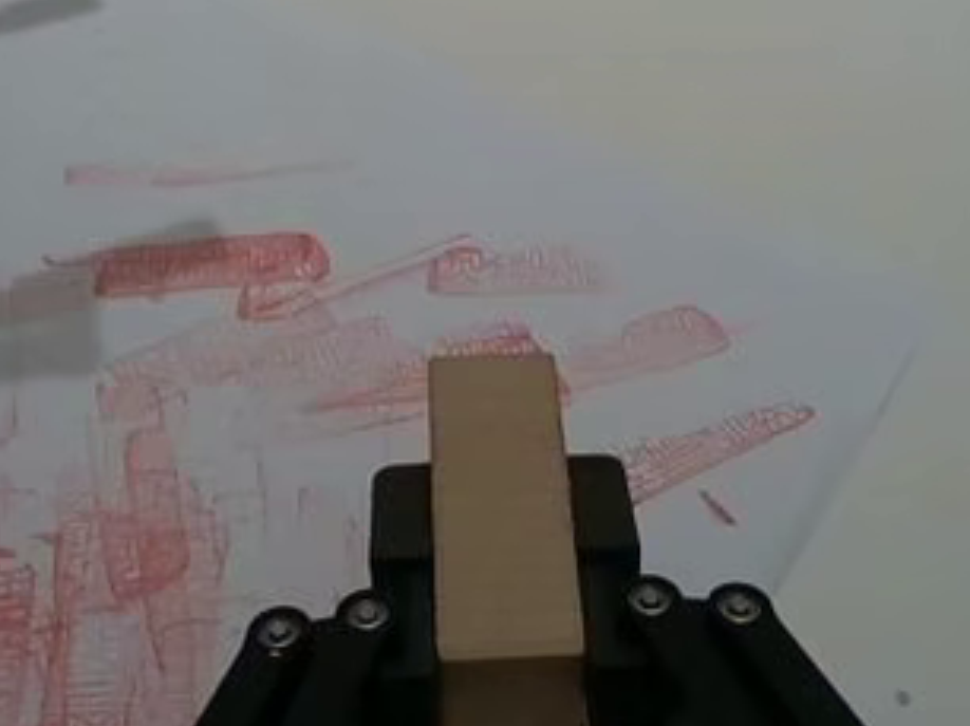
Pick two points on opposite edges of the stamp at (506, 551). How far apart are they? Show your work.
Physical size ≈ 1.7 cm
Opposite edges: (433, 554), (575, 550)
Size in pixels = √((575 - 433)² + (554 - 550)²) = 142 px
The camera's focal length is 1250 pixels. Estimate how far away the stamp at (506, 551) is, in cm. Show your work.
Depth = focal length · physical size / size in pixels = 1250 · 1.7 / 142 = 15.0 cm
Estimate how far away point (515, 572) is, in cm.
14.6
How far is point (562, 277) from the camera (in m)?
0.228
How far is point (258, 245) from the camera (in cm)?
23.0
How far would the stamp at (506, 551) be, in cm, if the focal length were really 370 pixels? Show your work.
Depth = focal length · physical size / size in pixels = 370 · 1.7 / 142 = 4.4 cm
